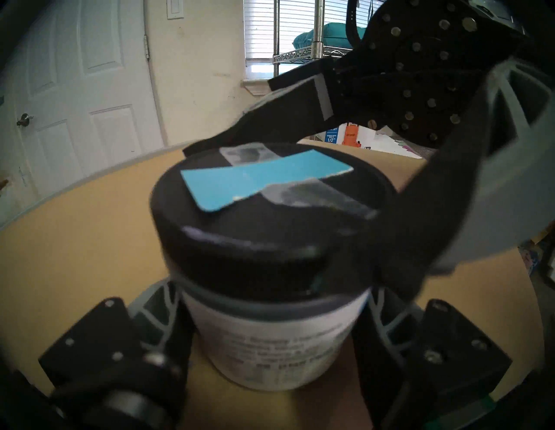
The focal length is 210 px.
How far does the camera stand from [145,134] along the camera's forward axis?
954 millimetres

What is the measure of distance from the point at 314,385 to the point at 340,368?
0.046 ft

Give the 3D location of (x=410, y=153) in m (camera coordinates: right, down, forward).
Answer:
(0.565, -0.260, 0.841)

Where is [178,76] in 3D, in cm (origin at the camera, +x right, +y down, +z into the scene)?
(-43.5, -60.8, 84.0)

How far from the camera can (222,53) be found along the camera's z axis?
0.834 meters

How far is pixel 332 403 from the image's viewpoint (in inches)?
2.90

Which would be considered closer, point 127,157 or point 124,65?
point 124,65

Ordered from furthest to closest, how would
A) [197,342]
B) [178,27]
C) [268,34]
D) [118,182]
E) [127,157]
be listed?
[127,157] → [268,34] → [178,27] → [118,182] → [197,342]

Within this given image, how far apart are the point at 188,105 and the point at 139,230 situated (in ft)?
3.158

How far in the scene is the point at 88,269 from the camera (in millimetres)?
123

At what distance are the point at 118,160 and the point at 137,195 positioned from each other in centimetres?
105.3

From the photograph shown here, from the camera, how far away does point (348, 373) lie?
3.31 inches

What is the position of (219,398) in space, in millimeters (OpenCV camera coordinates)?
(-23, 75, 74)

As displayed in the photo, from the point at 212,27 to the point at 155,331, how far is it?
1.108 meters

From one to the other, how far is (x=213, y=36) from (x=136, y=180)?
0.909 metres

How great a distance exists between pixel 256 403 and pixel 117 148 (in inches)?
49.08

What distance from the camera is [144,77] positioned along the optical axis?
2.675 feet

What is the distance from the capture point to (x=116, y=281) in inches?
4.68

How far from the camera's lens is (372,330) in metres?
0.066

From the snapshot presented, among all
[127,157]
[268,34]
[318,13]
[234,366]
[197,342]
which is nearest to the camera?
[234,366]

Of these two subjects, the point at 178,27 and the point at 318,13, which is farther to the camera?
the point at 178,27

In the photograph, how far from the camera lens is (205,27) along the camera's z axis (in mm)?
755

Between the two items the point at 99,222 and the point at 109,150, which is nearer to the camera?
the point at 99,222
